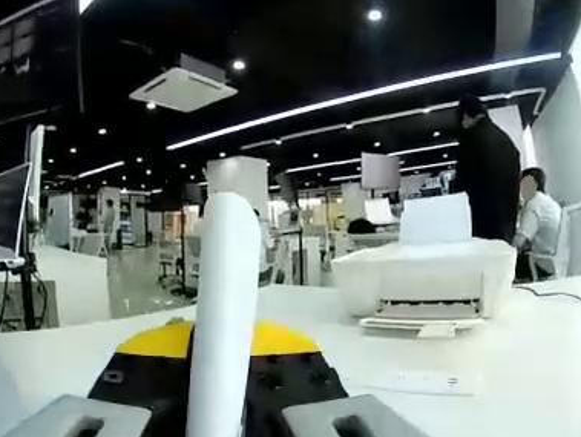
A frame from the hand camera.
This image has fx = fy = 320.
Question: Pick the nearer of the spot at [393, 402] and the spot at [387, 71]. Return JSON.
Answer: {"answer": "spot at [393, 402]"}

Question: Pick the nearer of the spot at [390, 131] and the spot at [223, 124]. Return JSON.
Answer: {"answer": "spot at [223, 124]"}

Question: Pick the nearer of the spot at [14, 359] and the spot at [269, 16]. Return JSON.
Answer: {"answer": "spot at [14, 359]"}

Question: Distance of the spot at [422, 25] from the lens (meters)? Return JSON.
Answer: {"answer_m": 2.83}

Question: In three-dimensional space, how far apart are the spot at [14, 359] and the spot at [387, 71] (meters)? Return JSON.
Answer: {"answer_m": 4.41}

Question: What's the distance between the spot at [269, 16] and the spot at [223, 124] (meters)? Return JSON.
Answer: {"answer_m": 2.43}

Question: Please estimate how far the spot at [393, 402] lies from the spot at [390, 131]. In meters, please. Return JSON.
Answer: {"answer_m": 5.84}

